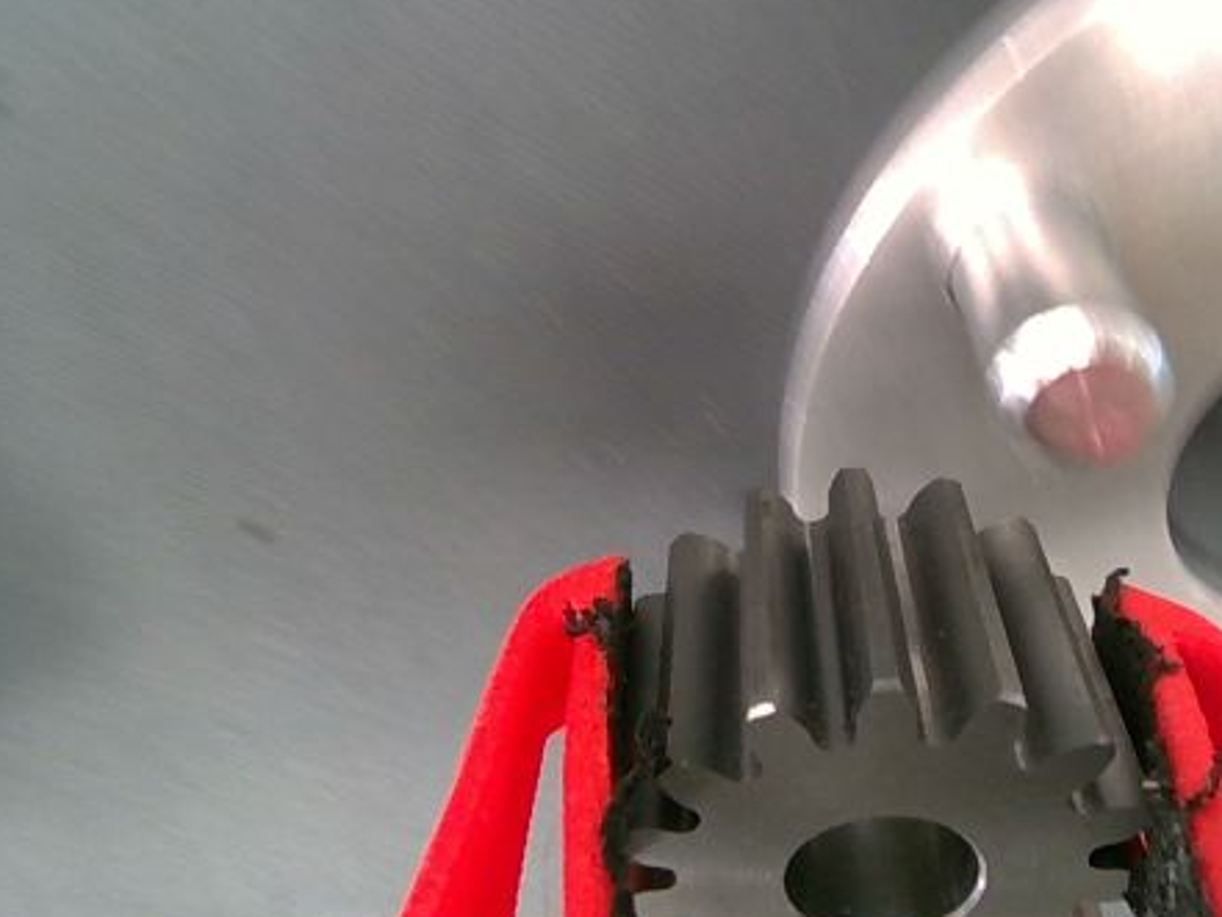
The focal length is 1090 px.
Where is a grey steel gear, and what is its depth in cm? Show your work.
Location: (890, 790)
Endpoints: (638, 735), (1126, 735)
Size in the image = 1126 - 638 = 488 px
Physical size ≈ 3.5 cm
Distance = focal length · physical size / size in the image = 1090 · 3.5 / 488 = 7.8 cm
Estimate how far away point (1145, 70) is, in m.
0.098
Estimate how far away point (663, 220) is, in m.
0.113
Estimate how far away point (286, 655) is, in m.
0.148
